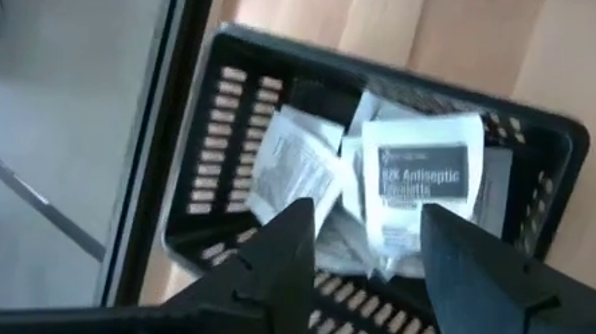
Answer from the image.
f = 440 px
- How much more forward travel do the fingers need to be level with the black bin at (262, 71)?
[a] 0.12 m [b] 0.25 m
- a
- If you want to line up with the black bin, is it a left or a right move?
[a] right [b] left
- b
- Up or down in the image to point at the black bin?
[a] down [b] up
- b
